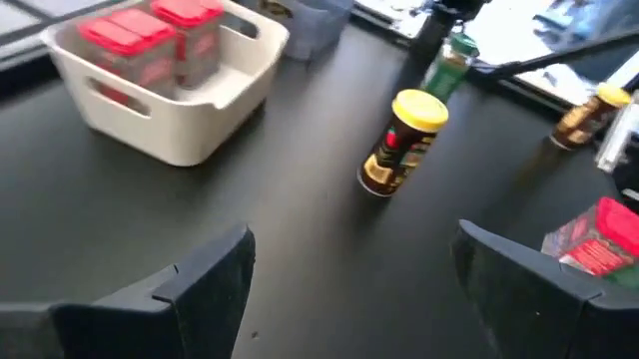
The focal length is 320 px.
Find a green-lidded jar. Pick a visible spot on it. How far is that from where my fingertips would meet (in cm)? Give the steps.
Where the fingertips would meet: at (352, 240), depth: about 11.0 cm
Green-lidded jar: at (460, 51), depth: about 45.3 cm
Forward = object depth - fingertip depth = 45.3 - 11.0 = 34.3 cm
Right of the fingertips: about 18.5 cm
Down from the fingertips: about -20.7 cm
Distance = sqrt(forward^2 + right^2 + down^2) = sqrt(34.3^2 + 18.5^2 + (-20.7)^2) = 44.1 cm
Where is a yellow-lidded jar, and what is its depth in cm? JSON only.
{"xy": [420, 113], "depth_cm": 28.4}
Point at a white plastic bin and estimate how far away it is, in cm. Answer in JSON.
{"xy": [178, 133], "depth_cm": 27.1}
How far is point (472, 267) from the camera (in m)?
0.092
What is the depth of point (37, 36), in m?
0.356
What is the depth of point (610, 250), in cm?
30.3
